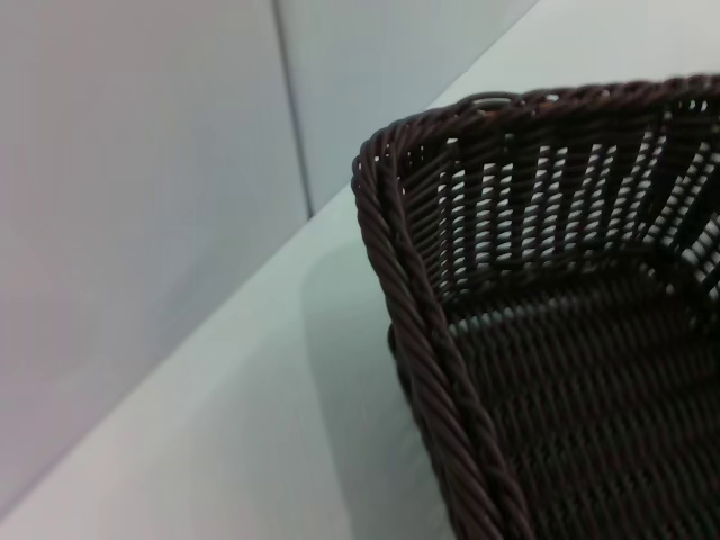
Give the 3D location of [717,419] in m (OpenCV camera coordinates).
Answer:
(0.191, 0.077, 0.363)

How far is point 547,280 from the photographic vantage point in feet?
1.352

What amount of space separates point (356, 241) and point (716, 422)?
229mm

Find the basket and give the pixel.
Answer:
(540, 339)

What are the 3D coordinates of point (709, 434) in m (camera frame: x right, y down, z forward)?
(0.184, 0.084, 0.358)

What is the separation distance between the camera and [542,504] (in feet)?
1.102

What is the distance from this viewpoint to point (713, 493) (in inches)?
13.34

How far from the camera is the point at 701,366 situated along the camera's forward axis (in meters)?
0.382

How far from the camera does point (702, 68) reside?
1.773ft

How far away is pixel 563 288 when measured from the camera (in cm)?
41.2

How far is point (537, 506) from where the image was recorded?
33.5cm

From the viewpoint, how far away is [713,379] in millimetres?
377
